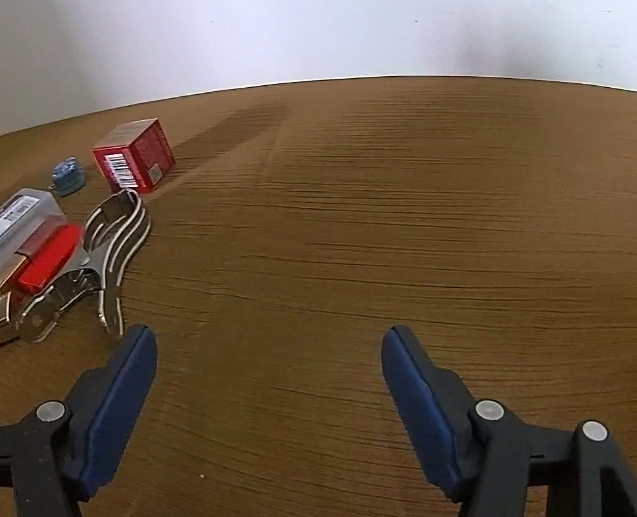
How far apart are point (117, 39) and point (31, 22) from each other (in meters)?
0.178

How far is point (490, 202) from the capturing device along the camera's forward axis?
0.230m

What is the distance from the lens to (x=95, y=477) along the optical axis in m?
0.060

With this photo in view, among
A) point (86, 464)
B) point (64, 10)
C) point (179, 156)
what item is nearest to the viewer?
point (86, 464)

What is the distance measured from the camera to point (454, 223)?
0.727ft

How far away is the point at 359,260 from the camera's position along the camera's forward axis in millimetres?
213

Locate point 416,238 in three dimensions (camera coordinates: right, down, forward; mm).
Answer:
(55, -11, 218)

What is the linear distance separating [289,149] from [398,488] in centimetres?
25.4

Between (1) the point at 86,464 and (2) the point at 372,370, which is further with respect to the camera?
(2) the point at 372,370

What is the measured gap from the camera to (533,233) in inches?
8.10

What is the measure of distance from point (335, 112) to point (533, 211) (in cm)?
20.2

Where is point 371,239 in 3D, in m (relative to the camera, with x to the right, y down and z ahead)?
(0.030, -0.011, 0.222)

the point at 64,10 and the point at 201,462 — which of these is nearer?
the point at 201,462

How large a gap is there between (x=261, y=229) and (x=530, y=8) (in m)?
0.354

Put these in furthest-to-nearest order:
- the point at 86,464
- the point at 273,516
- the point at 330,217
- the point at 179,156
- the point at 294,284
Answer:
the point at 179,156 → the point at 330,217 → the point at 294,284 → the point at 273,516 → the point at 86,464

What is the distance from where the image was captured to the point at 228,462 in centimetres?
14.2

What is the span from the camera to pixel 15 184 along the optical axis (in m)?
0.368

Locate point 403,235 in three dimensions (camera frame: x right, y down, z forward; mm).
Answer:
(48, -13, 221)

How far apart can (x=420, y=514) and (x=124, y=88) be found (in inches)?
22.68

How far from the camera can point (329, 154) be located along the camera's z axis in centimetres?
29.2

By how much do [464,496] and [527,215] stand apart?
0.192m

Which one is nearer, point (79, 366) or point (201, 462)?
point (201, 462)

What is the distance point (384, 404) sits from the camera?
0.154 meters
